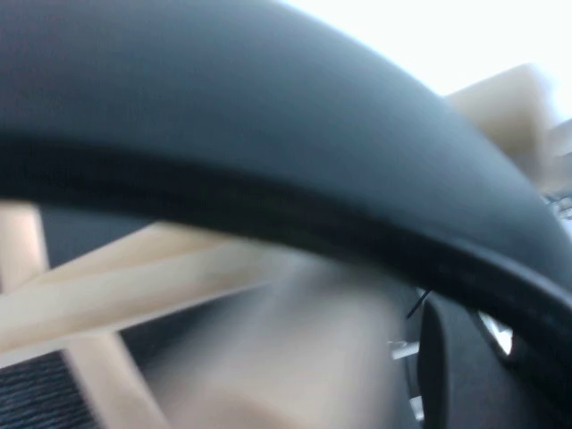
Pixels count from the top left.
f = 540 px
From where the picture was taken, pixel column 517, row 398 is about 7.3 centimetres away.
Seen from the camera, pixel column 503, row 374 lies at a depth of 8.0 centimetres.
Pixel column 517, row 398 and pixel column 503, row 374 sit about 0.7 centimetres from each other.
